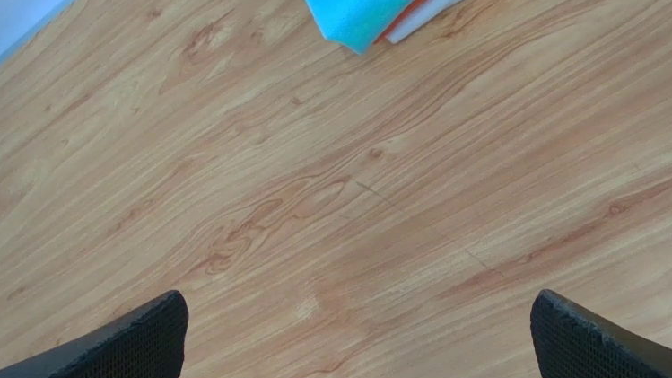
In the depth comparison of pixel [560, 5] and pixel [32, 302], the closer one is pixel [560, 5].
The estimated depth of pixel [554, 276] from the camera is 0.329 m.
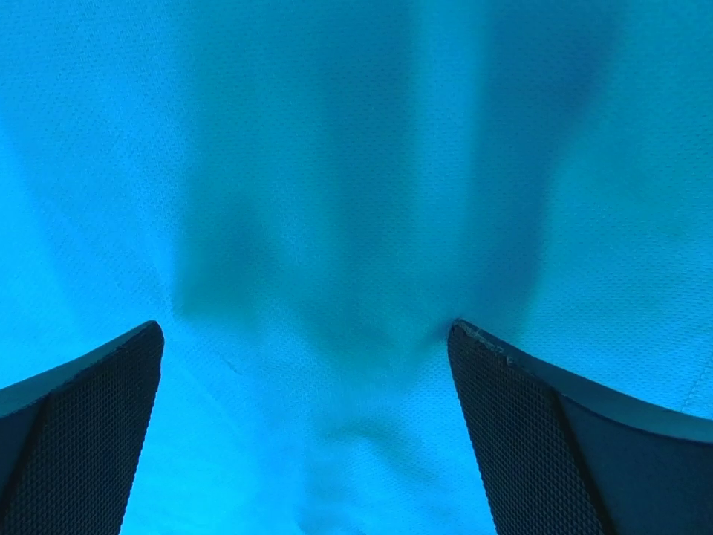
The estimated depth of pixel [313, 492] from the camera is 0.194 m.
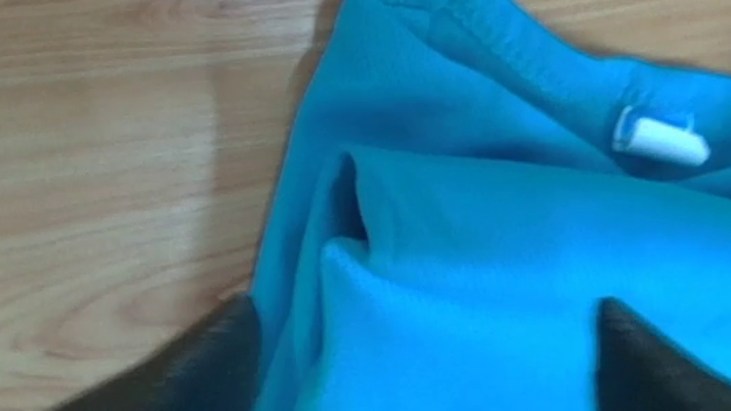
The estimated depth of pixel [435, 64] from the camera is 0.196 m.
